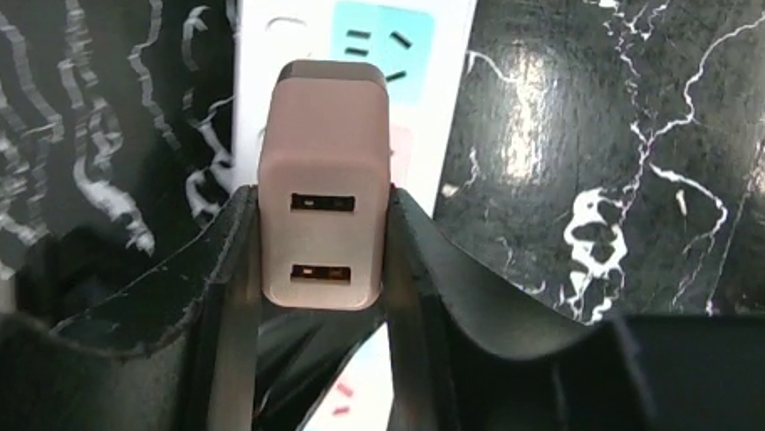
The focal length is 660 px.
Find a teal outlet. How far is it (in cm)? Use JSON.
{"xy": [388, 37], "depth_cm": 21.9}
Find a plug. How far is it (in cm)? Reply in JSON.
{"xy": [326, 153], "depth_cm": 12.3}
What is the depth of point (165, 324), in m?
0.07
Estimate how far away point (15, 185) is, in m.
0.32
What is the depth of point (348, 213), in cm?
12.6
